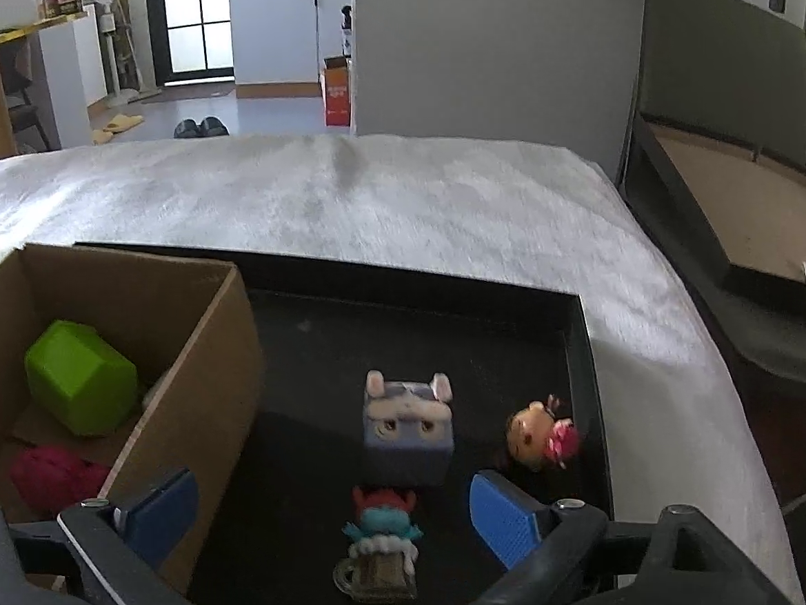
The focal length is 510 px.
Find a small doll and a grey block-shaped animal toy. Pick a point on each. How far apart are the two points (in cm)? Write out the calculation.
Small doll: pixel (538, 437), depth ≈ 22.7 cm
Grey block-shaped animal toy: pixel (407, 419), depth ≈ 22.9 cm
Offset in the image plane ≈ 6.4 cm
Depth offset = 22.9 − 22.7 = 0.2 cm
Straight-line distance = √(offset in the image plane² + depth offset²) = √(6.4² + 0.2²) = 6.4 cm
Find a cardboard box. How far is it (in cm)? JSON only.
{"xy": [178, 316], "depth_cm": 24.7}
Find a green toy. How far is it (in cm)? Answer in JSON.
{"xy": [78, 378], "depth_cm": 22.4}
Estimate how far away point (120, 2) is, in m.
2.35
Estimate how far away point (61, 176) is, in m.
0.62
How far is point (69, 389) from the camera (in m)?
0.22
